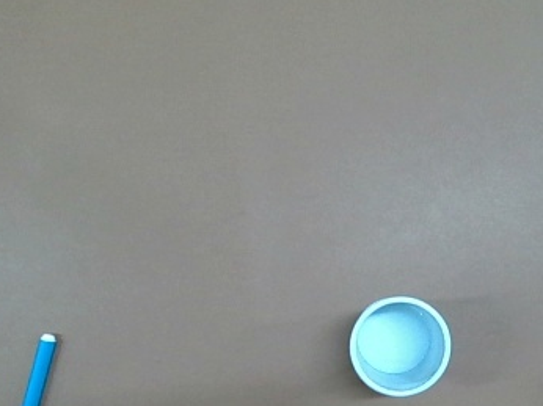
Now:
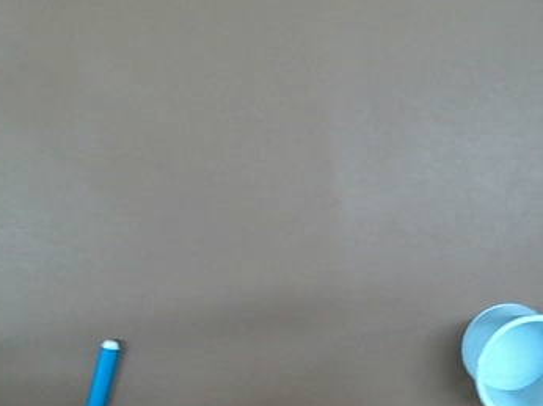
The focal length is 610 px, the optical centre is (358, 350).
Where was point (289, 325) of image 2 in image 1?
[204, 319]
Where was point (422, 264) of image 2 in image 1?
[317, 264]
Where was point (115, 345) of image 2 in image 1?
[52, 338]
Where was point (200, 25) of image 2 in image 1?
[127, 68]
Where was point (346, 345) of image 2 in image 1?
[253, 336]
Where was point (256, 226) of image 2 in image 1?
[175, 234]
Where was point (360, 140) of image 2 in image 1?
[262, 161]
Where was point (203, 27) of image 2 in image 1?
[130, 69]
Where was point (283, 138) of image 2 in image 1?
[197, 160]
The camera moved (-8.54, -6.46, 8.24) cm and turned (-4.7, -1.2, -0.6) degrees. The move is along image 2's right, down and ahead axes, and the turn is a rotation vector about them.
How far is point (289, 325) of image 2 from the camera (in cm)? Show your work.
In image 1: (204, 319)
Lens distortion: small
With the camera's turn undone = (204, 319) rotated by (4.7, 1.2, 0.6) degrees = (217, 267)
Parallax in x = 217 − 289 = -72 px
Pixels from centre = 217 − 358 = -141 px
Depth = (focal length × move right − pixels from centre × move ahead) ÷ parallax = (610 × (-8.54) − (-141) × 8.24) ÷ (-72) = (-5209.4 − (-1161.84)) ÷ (-72) = -4047.56 ÷ (-72) = 56.2 cm
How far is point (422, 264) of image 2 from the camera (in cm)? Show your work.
In image 1: (317, 264)
Lens distortion: small
With the camera's turn undone = (317, 264) rotated by (4.7, 1.2, 0.6) degrees = (330, 212)
Parallax in x = 330 − 422 = -92 px
Pixels from centre = 330 − 358 = -28 px
Depth = (focal length × move right − pixels from centre × move ahead) ÷ parallax = (610 × (-8.54) − (-28) × 8.24) ÷ (-92) = (-5209.4 − (-230.72)) ÷ (-92) = -4978.68 ÷ (-92) = 54.1 cm
